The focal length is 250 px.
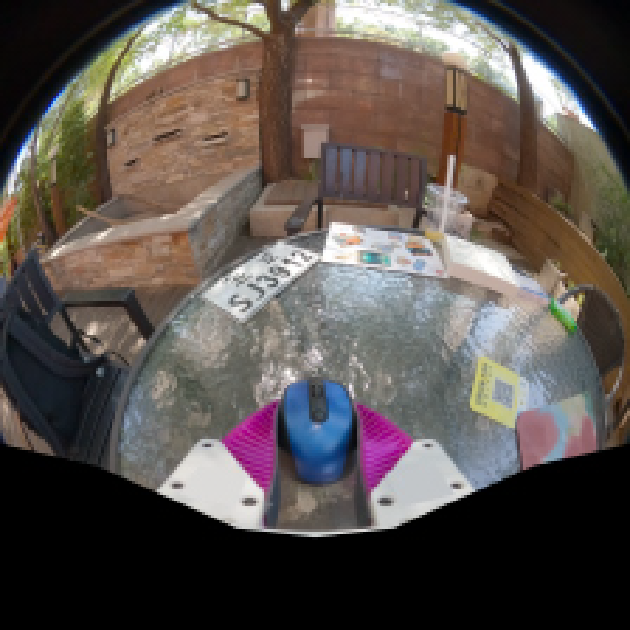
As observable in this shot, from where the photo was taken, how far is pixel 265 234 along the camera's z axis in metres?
2.008

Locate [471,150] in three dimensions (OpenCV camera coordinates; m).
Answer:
(2.194, -2.307, 2.306)

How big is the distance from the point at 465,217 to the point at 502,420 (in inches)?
64.38

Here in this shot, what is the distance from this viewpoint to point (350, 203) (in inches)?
81.50

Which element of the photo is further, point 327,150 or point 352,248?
point 327,150

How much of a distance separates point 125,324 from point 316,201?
1.393 metres

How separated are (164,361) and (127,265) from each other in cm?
173.0

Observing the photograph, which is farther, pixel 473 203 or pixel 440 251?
pixel 473 203

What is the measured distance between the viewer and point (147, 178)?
249.7 centimetres

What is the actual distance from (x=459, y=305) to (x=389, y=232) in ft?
0.747

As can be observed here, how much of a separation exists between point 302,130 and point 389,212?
5.570ft

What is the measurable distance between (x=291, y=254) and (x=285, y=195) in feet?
6.513

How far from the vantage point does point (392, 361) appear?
245 mm

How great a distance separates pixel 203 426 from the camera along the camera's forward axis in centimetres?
18.7

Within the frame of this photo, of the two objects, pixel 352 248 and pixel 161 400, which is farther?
pixel 352 248

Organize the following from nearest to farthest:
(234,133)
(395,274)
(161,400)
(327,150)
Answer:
(161,400) → (395,274) → (327,150) → (234,133)

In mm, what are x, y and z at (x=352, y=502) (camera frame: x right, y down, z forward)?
(29, 144, 145)

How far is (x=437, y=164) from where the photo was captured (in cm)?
258.6

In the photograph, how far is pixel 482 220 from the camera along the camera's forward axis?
241.2 centimetres

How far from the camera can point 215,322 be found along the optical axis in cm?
27.9

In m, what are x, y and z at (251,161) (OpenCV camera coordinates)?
(-0.775, -1.855, 2.506)

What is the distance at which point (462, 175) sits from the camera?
2.448 metres

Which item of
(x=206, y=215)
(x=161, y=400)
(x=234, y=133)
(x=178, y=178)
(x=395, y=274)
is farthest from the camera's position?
(x=178, y=178)
